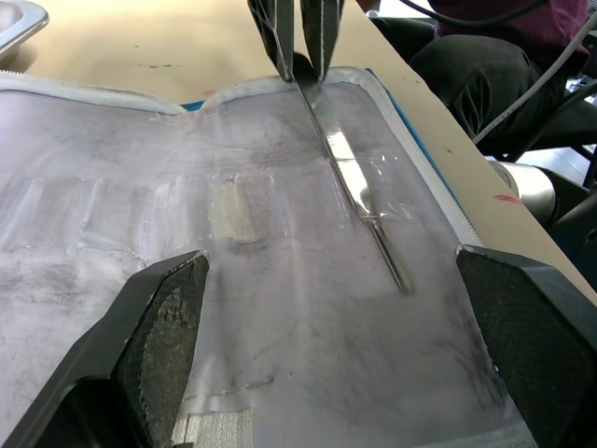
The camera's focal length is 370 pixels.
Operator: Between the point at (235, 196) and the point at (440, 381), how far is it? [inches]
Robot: Approximately 3.3 inches
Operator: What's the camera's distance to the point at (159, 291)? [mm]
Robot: Approximately 69 millimetres
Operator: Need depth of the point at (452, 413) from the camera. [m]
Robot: Approximately 0.081 metres
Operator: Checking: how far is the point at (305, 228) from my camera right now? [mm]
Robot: Approximately 119 millimetres
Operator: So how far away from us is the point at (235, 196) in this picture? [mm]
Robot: Approximately 130 millimetres
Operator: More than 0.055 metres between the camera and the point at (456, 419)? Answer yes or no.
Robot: Yes
